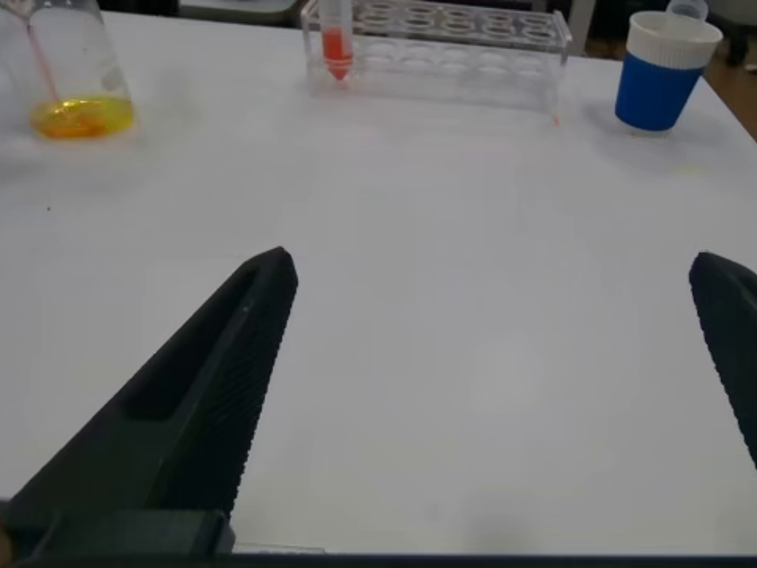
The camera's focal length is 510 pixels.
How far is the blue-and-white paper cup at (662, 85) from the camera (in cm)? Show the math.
True size ≈ 8.6 cm
Opposite edges: (652, 132), (674, 36)
Size in the image = √((674 − 652)² + (132 − 36)²) = 98 px
Depth = focal length × true size / size in the image = 510 × 8.6 / 98 = 44.8 cm
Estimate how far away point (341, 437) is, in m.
0.245
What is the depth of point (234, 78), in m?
0.510
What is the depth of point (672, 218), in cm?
39.6
